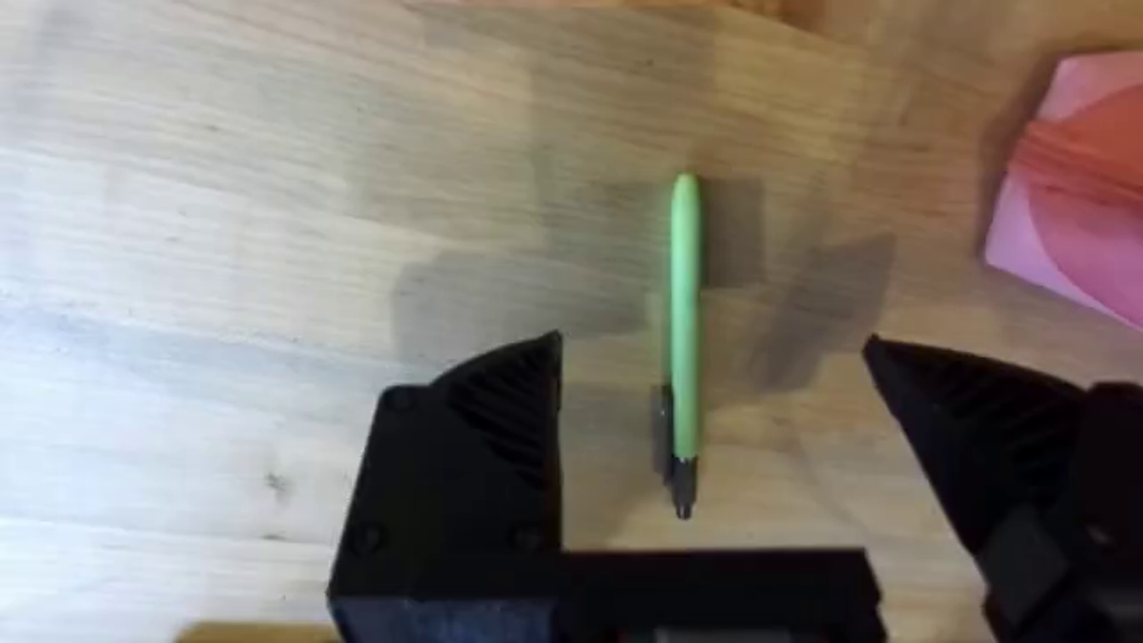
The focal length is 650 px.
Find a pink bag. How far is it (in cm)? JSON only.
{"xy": [1065, 234], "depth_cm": 22.4}
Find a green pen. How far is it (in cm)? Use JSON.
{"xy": [681, 402], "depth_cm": 25.5}
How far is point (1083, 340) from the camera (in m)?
0.286
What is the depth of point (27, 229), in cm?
19.9
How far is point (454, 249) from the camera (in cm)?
22.3
